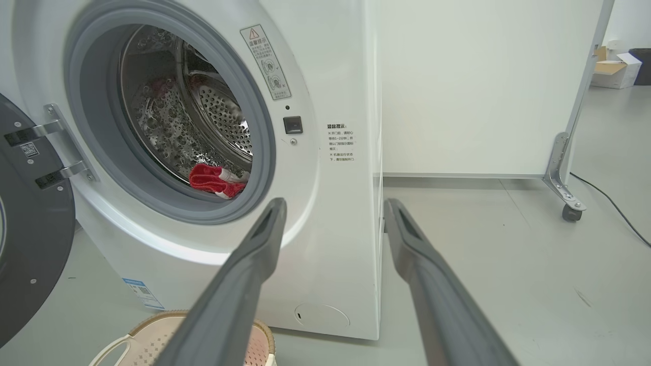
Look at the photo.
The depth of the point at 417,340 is 473 millimeters.
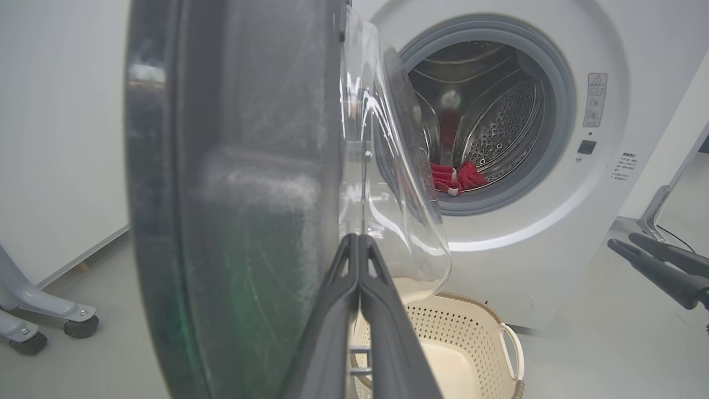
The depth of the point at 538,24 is 348 millimeters.
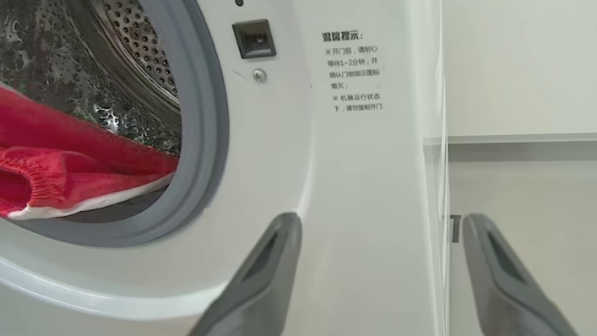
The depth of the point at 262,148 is 276 millimeters.
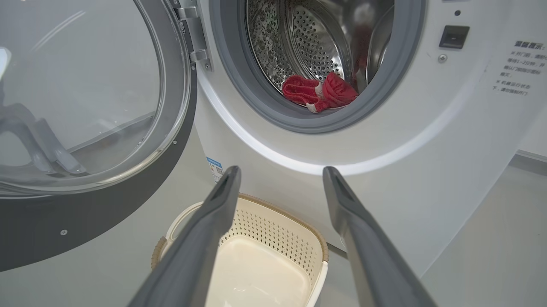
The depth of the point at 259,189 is 500 millimeters.
